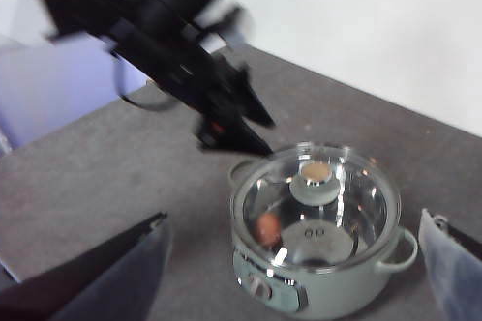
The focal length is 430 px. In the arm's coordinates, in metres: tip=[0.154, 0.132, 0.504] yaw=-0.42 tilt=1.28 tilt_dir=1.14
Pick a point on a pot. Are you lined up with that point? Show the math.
Pot: pixel (316, 282)
Where the gripper would land if lowered straight down: below the image
Offset right in the image ~ 0.027 m
Offset up in the image ~ 0.227 m
Image right, in the arm's axes = (cos(yaw), sin(yaw)) = (cos(-0.42), sin(-0.42)) = (0.913, -0.408)
Image up, in the arm's axes = (-sin(yaw), cos(yaw)) = (0.408, 0.913)
Move = offset right * image right + offset up * image up = 0.027 * (0.913, -0.408) + 0.227 * (0.408, 0.913) = (0.117, 0.196) m
Target = tip + move = (0.154, 0.132) + (0.117, 0.196) = (0.271, 0.328) m
Length of the move = sqrt(0.117**2 + 0.196**2) = 0.228 m
Lined up (within 0.02 m)? 0.228 >= 0.02, so no
